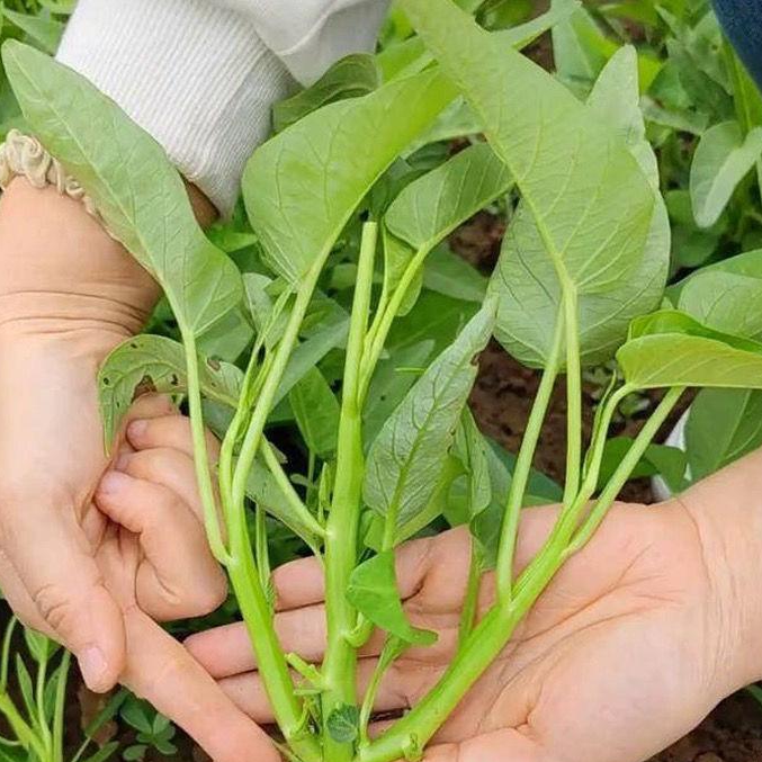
Question: Could a parallel gripper set to 100 mm close around the green leaf seen at (557,196)?
Answer: Yep.

Question: What size is the green leaf seen at (557,196) along its longest edge (millimeters)? No need to be exact. Reply in plain English.
Answer: The longest side of the green leaf seen at (557,196) is approximately 114 mm.

Question: Need depth of the green leaf seen at (557,196) from the camera. Report lengths in millimeters. No need to be exact. Reply in plain English.
Answer: The camera is separated from the green leaf seen at (557,196) by 549 mm.

